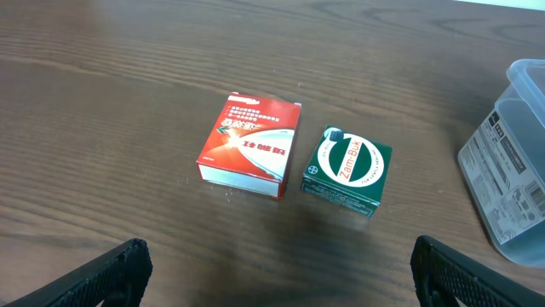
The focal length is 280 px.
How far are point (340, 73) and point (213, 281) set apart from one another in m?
0.28

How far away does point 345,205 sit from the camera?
230 millimetres

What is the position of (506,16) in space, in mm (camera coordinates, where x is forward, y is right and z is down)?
(466, 394, -234)

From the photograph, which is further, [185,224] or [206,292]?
[185,224]

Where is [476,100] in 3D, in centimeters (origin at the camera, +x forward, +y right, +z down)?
(32.9, 24.2, -6.5)

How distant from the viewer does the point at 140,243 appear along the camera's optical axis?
9.1cm

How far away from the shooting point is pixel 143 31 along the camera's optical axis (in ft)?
1.26

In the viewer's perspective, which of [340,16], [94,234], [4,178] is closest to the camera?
[94,234]

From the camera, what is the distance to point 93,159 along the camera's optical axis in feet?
0.83

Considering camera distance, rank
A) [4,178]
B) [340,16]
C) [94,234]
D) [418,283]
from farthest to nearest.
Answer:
[340,16], [4,178], [94,234], [418,283]

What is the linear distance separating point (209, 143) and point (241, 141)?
0.088 ft

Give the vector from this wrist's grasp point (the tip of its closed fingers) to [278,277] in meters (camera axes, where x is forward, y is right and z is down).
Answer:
(0.103, 0.003, 0.055)

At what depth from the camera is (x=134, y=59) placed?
0.34 m

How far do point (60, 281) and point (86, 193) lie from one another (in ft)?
0.66

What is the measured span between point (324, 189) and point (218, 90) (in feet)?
0.56

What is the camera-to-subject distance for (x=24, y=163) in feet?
0.81

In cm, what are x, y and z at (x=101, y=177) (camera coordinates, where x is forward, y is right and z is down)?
(24.0, -15.2, 2.1)

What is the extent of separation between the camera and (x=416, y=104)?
0.32 metres

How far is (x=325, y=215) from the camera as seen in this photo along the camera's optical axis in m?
0.23

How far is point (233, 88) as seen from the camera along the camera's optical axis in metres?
0.32

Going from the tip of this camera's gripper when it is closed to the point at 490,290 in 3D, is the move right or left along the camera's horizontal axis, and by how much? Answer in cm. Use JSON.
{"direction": "right", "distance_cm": 4.9}

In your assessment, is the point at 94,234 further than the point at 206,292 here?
Yes

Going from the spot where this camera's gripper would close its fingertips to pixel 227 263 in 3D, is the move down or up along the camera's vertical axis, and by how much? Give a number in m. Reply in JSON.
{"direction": "down", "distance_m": 0.046}

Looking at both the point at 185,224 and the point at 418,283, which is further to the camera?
the point at 185,224

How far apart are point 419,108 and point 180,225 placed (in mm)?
280

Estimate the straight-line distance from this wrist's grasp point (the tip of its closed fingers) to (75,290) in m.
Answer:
0.06

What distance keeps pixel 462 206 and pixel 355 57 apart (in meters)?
0.23
